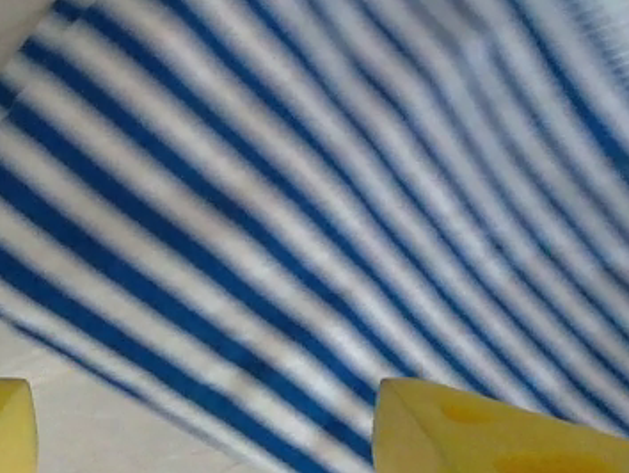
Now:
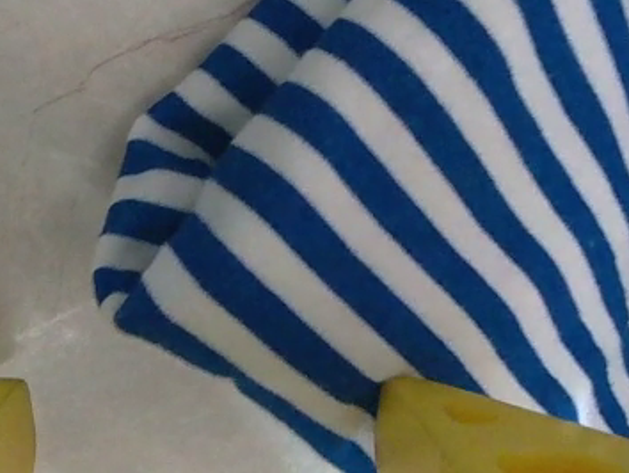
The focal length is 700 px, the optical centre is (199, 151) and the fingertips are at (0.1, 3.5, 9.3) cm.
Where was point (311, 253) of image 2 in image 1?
[37, 213]
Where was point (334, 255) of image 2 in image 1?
[58, 214]
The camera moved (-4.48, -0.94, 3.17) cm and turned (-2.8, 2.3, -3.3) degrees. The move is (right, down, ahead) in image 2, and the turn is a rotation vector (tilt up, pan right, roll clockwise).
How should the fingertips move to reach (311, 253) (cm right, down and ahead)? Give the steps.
Same point in image 1: (37, 213)
Lens distortion: small
With the camera's turn undone = (37, 213) rotated by (2.8, -2.3, 3.3) degrees = (5, 169)
Shift in x = 5 − 311 = -306 px
Pixels from centre = 5 − 199 = -194 px
Depth = (focal length × move right − pixels from centre × move ahead) / shift = (700 × (-4.48) − (-194) × 3.17) / (-306) = (-3136 − (-614.98)) / (-306) = -2521.02 / (-306) = 8.2 cm
Right of the camera = (x − centre x) × depth / focal length = (311 − 199) × 8.2 / 700 = 1.3 cm
Down from the camera = (y − centre y) × depth / focal length = (253 − 151) × 8.2 / 700 = 1.2 cm
From the fingertips = (right, down, depth) − fingertips = (1.3, 1.2, 8.2) − (0.1, 3.5, 9.3) = (1.2, -2.3, -1.1) cm
Between the fingers? no
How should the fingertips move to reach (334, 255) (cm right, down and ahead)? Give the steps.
Same point in image 1: (58, 214)
Lens distortion: small
With the camera's turn undone = (58, 214) rotated by (2.8, -2.3, 3.3) degrees = (27, 171)
Shift in x = 27 − 334 = -307 px
Pixels from centre = 27 − 199 = -172 px
Depth = (focal length × move right − pixels from centre × move ahead) / shift = (700 × (-4.48) − (-172) × 3.17) / (-307) = (-3136 − (-545.24)) / (-307) = -2590.76 / (-307) = 8.4 cm
Right of the camera = (x − centre x) × depth / focal length = (334 − 199) × 8.4 / 700 = 1.6 cm
Down from the camera = (y − centre y) × depth / focal length = (255 − 151) × 8.4 / 700 = 1.2 cm
From the fingertips = (right, down, depth) − fingertips = (1.6, 1.2, 8.4) − (0.1, 3.5, 9.3) = (1.5, -2.3, -0.9) cm
Between the fingers? no
